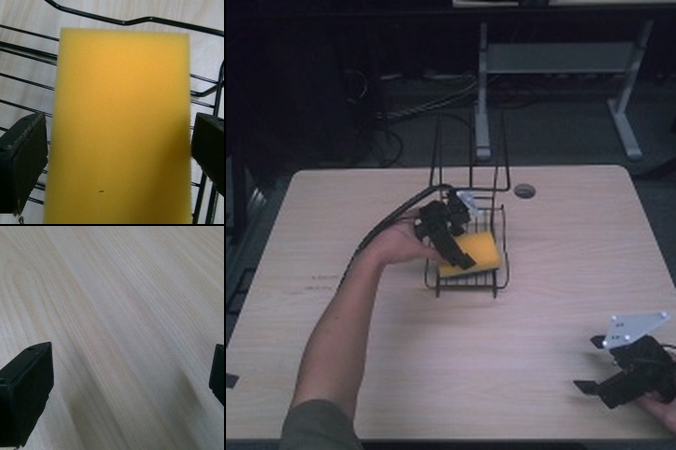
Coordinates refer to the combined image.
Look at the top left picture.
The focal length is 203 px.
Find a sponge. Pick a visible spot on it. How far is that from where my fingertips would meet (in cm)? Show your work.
Where the fingertips would meet: pixel (119, 125), depth ~ 11.4 cm
Sponge: pixel (119, 93), depth ~ 10.2 cm
Ahead = object depth - fingertip depth = 10.2 - 11.4 = -1.2 cm
Right of the fingertips ~ -0.1 cm
Down from the fingertips ~ -1.7 cm
Distance = sqrt(ahead**2 + right**2 + down**2) = sqrt((-1.2)**2 + (-0.1)**2 + (-1.7)**2) = 2.1 cm
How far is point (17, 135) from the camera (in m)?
0.073
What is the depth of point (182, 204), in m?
0.095
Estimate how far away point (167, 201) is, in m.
0.095
